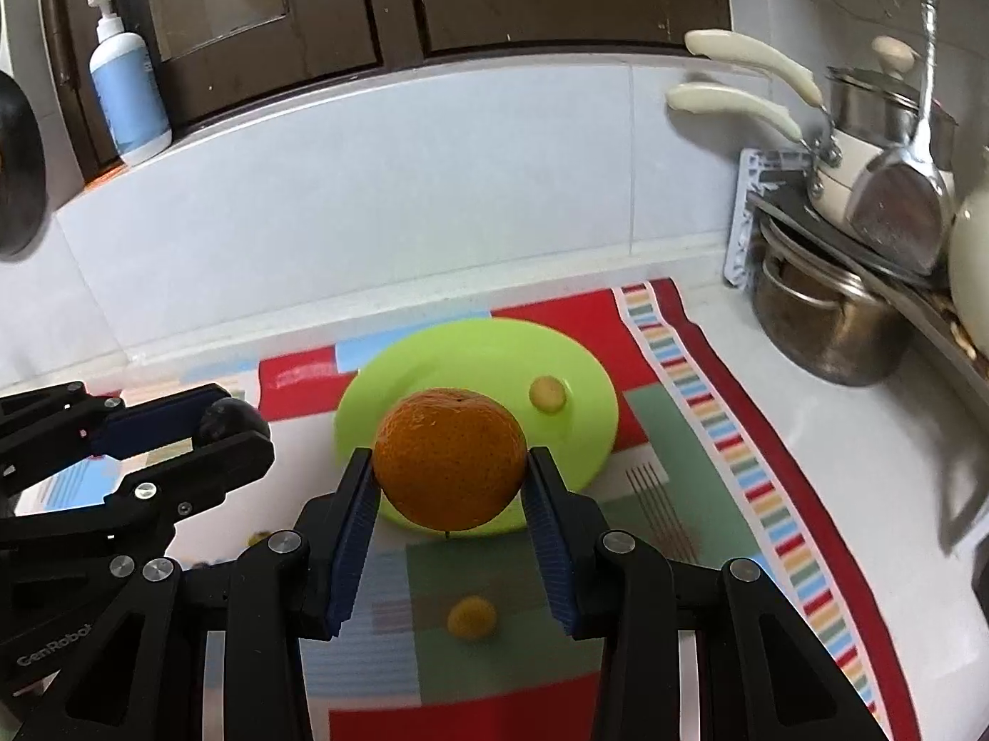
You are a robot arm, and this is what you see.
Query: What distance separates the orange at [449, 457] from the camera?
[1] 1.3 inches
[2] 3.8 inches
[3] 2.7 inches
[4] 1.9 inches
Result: 2
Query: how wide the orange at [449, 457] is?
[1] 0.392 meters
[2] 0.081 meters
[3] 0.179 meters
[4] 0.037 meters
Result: 4
